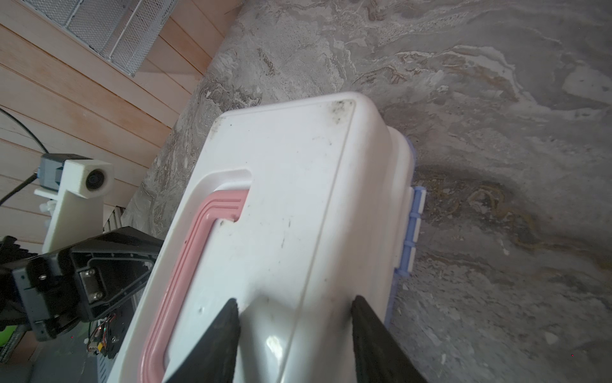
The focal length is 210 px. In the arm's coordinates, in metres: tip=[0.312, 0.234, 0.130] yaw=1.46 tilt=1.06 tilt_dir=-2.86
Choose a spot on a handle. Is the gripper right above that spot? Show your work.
Handle: at (224, 204)
Spot straight below the gripper: (288, 309)
Error right in the picture ≈ -0.046 m
Error up in the picture ≈ 0.056 m
Picture right, in the arm's axes = (cos(yaw), sin(yaw)) = (cos(1.46), sin(1.46)) = (0.111, 0.994)
Picture up, in the arm's axes = (-sin(yaw), cos(yaw)) = (-0.994, 0.111)
Move = error right × picture right + error up × picture up = -0.046 × (0.111, 0.994) + 0.056 × (-0.994, 0.111) = (-0.061, -0.040) m
Goal = tip + move = (0.312, 0.234) + (-0.061, -0.040) = (0.251, 0.194) m
Length of the move = √((-0.061)² + (-0.040)²) = 0.073 m
Lined up (within 0.02 m)? 0.073 ≥ 0.02, so no
